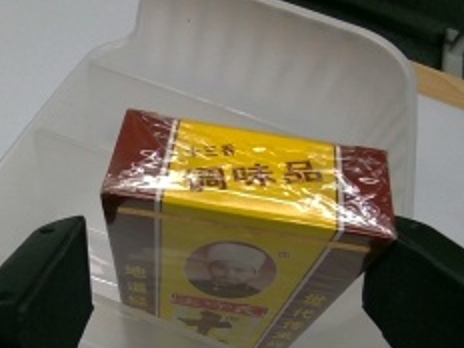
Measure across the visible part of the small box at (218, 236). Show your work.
Real span ≈ 5.2 cm
Opposite edges: (107, 218), (368, 261)
Span in pixels = sqrt((368 - 107)^2 + (261 - 218)^2) = 265 px
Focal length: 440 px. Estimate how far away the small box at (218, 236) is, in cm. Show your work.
Depth = focal length * real span / span in pixels = 440 * 5.2 / 265 = 8.6 cm
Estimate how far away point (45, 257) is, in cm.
7.8
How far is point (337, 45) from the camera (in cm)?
19.8
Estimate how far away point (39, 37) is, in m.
0.297
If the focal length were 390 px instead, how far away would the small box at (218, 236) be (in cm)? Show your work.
Depth = focal length * real span / span in pixels = 390 * 5.2 / 265 = 7.7 cm
